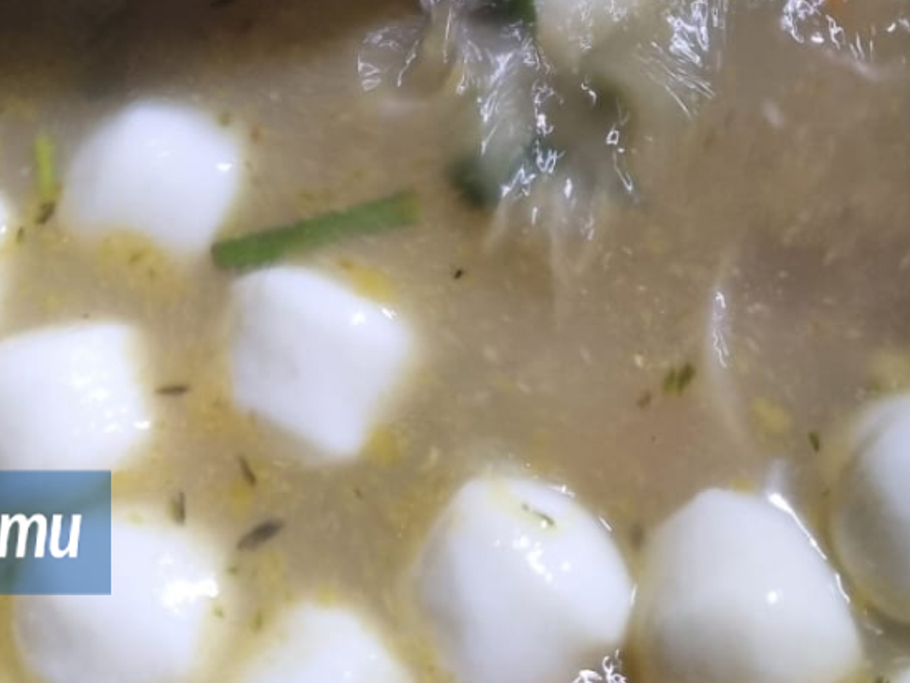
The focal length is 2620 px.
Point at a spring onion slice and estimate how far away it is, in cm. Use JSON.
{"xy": [315, 232], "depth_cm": 36.8}
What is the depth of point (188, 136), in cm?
36.8
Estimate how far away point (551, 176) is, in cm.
37.4
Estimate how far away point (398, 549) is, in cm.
35.2
